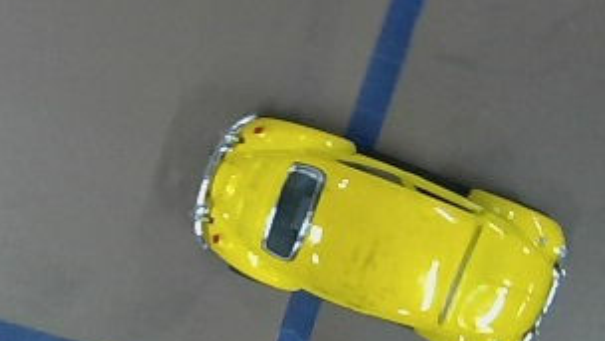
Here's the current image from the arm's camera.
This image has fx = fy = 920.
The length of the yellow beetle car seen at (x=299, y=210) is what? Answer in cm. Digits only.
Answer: 10.4
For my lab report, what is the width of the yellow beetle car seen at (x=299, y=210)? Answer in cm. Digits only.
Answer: 4.0
